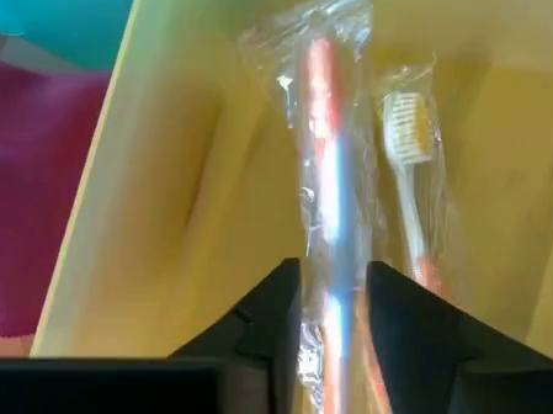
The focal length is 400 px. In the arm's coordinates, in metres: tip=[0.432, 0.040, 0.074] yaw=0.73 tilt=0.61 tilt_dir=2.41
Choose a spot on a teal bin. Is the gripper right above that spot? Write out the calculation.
Teal bin: pixel (70, 21)
Going straight down, the gripper lands at: (333, 287)
Gap right in the image ≈ -0.092 m
Gap up in the image ≈ 0.095 m
Image right, in the arm's axes = (cos(yaw), sin(yaw)) = (cos(0.73), sin(0.73)) = (0.745, 0.667)
Image up, in the arm's axes = (-sin(yaw), cos(yaw)) = (-0.667, 0.745)
Move = gap right × image right + gap up × image up = -0.092 × (0.745, 0.667) + 0.095 × (-0.667, 0.745) = (-0.132, 0.009) m
Target = tip + move = (0.432, 0.040) + (-0.132, 0.009) = (0.300, 0.049) m
Distance to move = √((-0.132)² + 0.009²) = 0.132 m
Lined up (within 0.02 m)? 0.132 ≥ 0.02, so no
